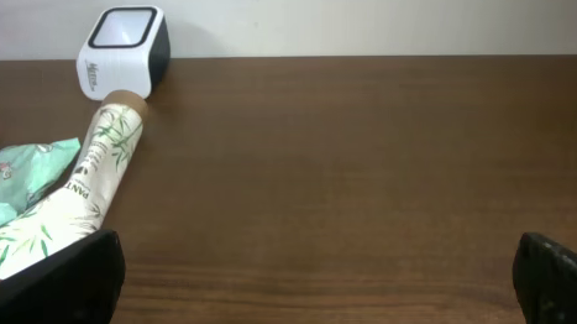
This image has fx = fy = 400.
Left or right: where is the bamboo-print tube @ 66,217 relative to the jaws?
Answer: left
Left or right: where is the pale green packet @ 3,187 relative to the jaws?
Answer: left
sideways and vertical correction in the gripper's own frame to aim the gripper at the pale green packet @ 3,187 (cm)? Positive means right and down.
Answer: (-24.5, 11.5)
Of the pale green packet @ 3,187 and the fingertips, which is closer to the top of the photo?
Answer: the pale green packet @ 3,187
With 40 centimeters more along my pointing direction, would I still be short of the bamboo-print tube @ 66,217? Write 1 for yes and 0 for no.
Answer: 0
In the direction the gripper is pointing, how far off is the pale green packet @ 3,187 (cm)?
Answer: 18.1
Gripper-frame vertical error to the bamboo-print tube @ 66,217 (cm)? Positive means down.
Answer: 12.3
